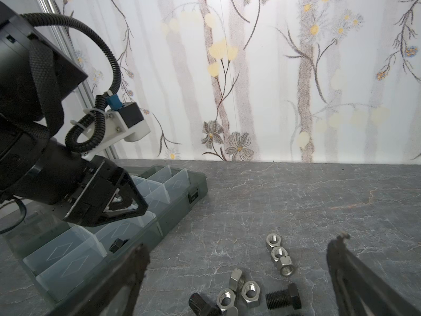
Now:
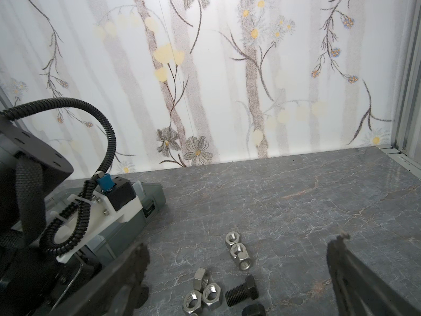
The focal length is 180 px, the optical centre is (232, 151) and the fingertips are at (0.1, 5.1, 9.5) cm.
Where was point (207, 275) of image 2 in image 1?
[243, 277]
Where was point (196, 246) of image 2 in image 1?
[236, 240]
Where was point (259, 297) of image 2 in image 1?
[301, 308]
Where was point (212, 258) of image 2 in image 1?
[252, 256]
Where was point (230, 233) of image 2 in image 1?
[271, 235]
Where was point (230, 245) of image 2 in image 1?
[271, 246]
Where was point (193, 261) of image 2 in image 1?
[233, 254]
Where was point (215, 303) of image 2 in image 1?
[254, 302]
